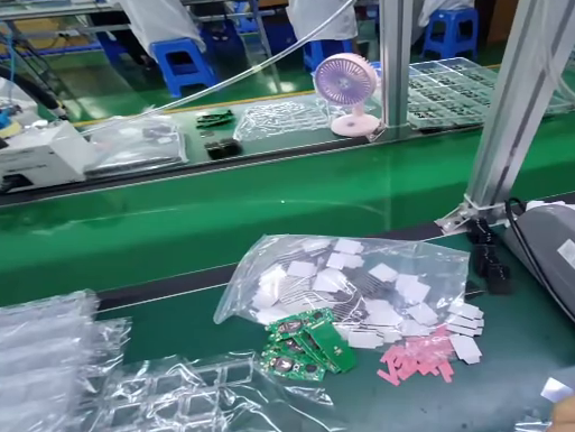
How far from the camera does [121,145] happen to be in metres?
0.91

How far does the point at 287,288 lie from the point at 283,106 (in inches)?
29.18

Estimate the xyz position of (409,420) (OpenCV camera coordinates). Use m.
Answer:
(0.113, 0.257, 0.307)

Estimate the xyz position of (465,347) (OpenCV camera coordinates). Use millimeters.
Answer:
(188, 187, 340)

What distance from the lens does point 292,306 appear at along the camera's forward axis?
0.43 meters

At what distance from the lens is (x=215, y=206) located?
0.88 meters

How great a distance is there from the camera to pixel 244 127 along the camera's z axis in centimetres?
90.0

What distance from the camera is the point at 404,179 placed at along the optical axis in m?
0.83

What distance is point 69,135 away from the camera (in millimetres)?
828

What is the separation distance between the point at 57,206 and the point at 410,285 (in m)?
0.81

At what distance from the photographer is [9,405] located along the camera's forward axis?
1.251ft

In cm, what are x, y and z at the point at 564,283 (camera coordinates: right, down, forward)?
(30.3, 10.0, 33.2)

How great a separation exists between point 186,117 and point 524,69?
843 mm

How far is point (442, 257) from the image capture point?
0.43m

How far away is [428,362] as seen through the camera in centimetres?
34.1
